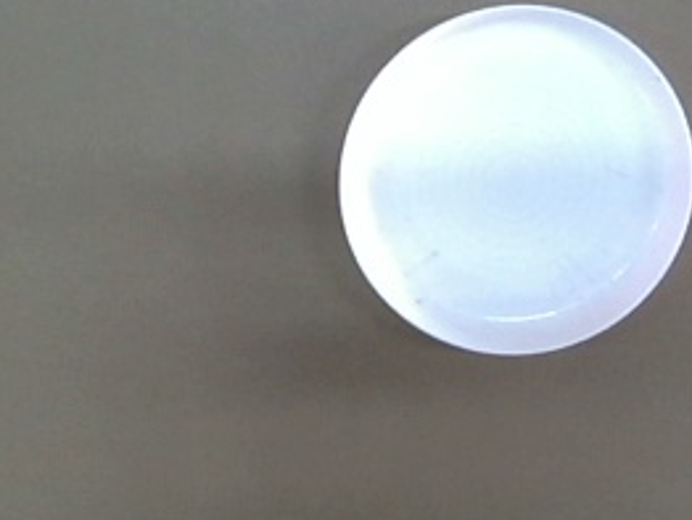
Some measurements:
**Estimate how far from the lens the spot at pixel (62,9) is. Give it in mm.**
It's about 536 mm away.

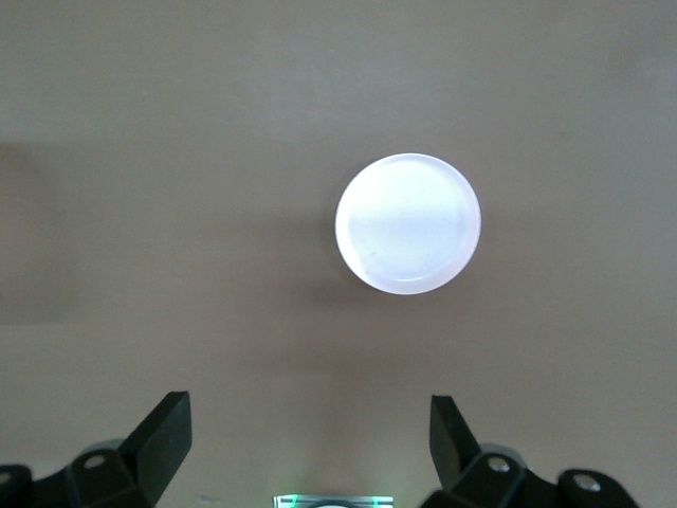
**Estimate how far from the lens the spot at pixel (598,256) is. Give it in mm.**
It's about 545 mm away.

